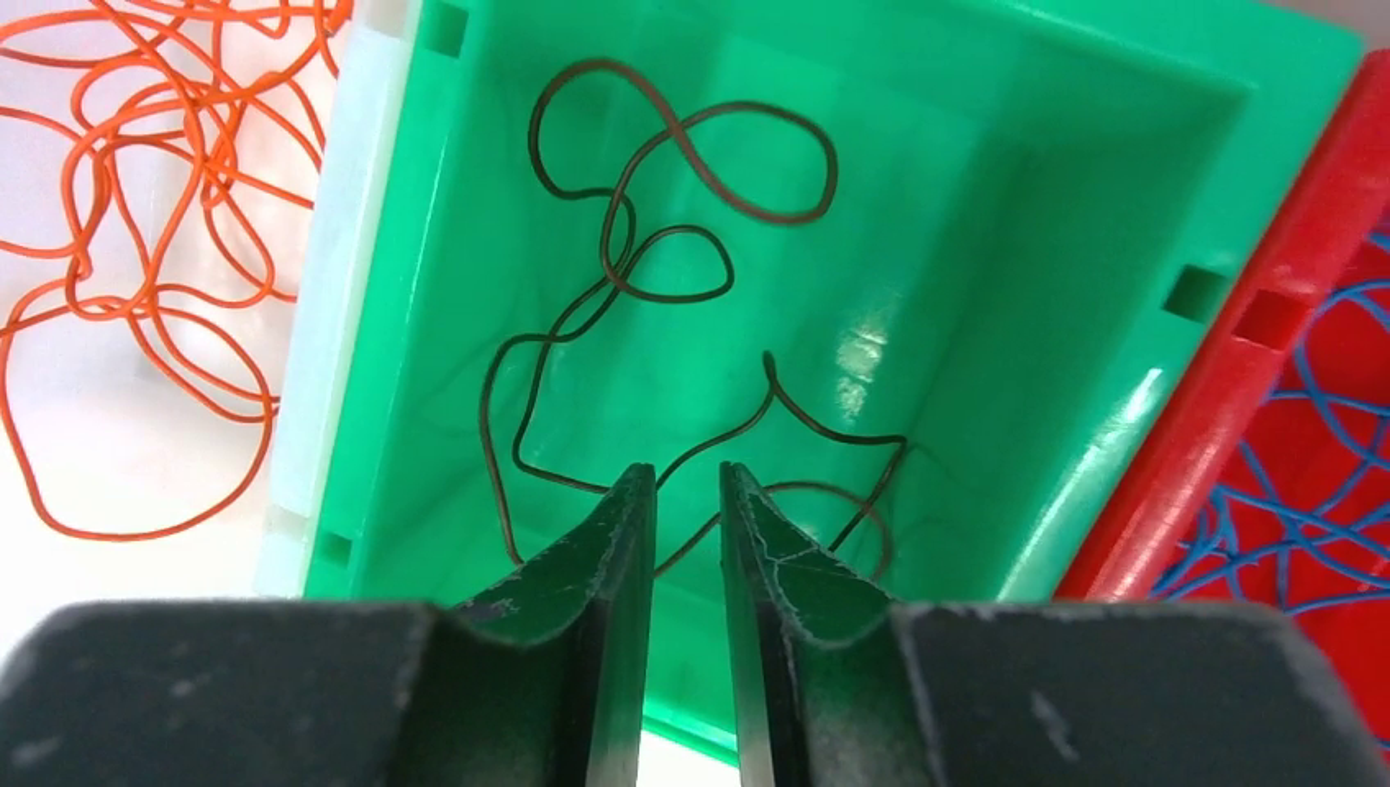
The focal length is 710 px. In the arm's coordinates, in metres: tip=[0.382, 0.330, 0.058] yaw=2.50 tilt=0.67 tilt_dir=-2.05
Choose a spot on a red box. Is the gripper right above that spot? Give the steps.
Red box: pixel (1340, 197)
Spot straight below the gripper: (706, 423)
Offset right in the image ≈ 0.092 m
Offset up in the image ≈ 0.055 m
Image right, in the arm's axes = (cos(yaw), sin(yaw)) = (cos(2.50), sin(2.50)) = (-0.801, 0.598)
Image up, in the arm's axes = (-sin(yaw), cos(yaw)) = (-0.598, -0.801)
Move = offset right × image right + offset up × image up = 0.092 × (-0.801, 0.598) + 0.055 × (-0.598, -0.801) = (-0.107, 0.011) m
Target = tip + move = (0.382, 0.330) + (-0.107, 0.011) = (0.275, 0.341) m
Distance to move = √((-0.107)² + 0.011²) = 0.108 m
Lined up (within 0.02 m)? 0.108 ≥ 0.02, so no
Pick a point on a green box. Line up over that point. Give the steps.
Green box: pixel (1074, 135)
Spot straight below the gripper: (706, 423)
Offset right in the image ≈ 0.073 m
Offset up in the image ≈ 0.067 m
Image right, in the arm's axes = (cos(yaw), sin(yaw)) = (cos(2.50), sin(2.50)) = (-0.801, 0.598)
Image up, in the arm's axes = (-sin(yaw), cos(yaw)) = (-0.598, -0.801)
Move = offset right × image right + offset up × image up = 0.073 × (-0.801, 0.598) + 0.067 × (-0.598, -0.801) = (-0.099, -0.010) m
Target = tip + move = (0.382, 0.330) + (-0.099, -0.010) = (0.283, 0.320) m
Distance to move = √((-0.099)² + (-0.010)²) = 0.100 m
Lined up before the move (within 0.02 m)? 0.100 ≥ 0.02, so no
